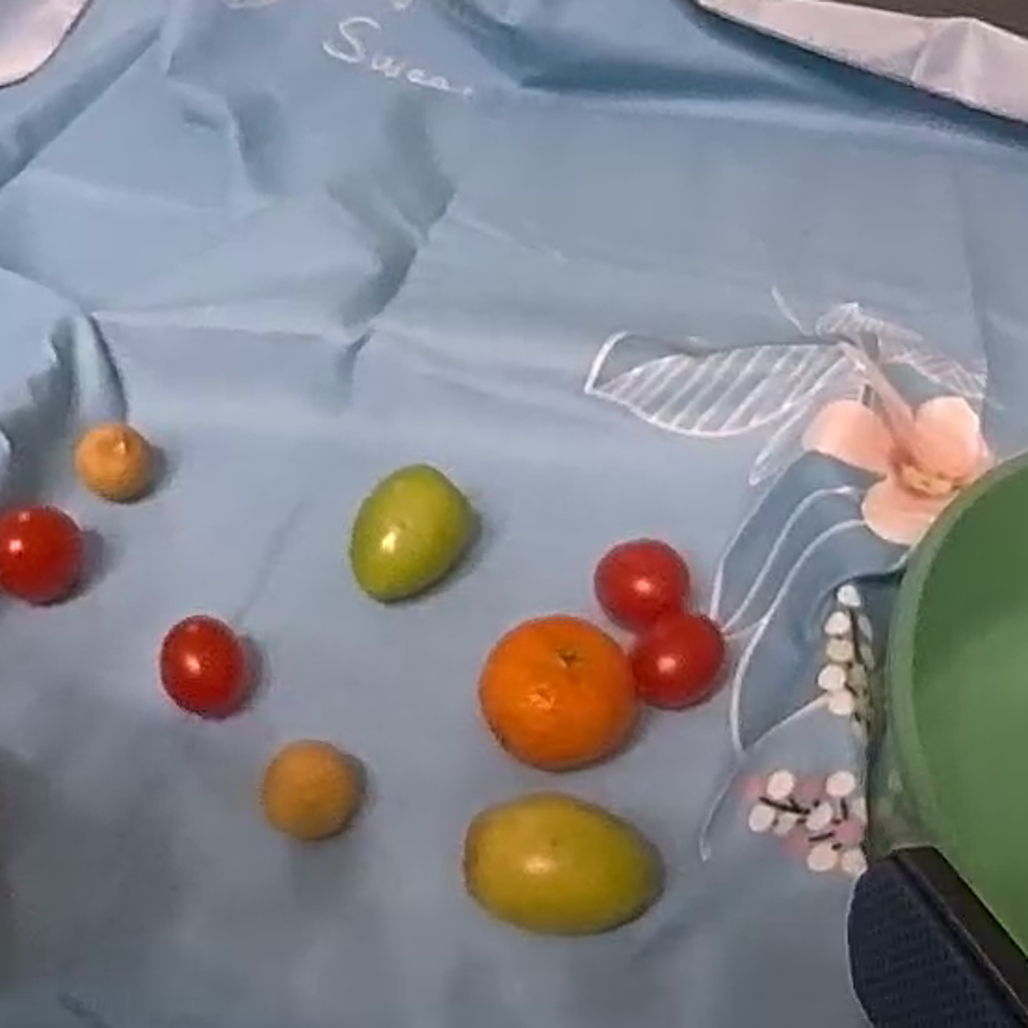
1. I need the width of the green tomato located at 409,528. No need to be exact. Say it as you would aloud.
Four centimetres
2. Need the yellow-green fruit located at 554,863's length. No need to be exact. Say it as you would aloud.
Five centimetres
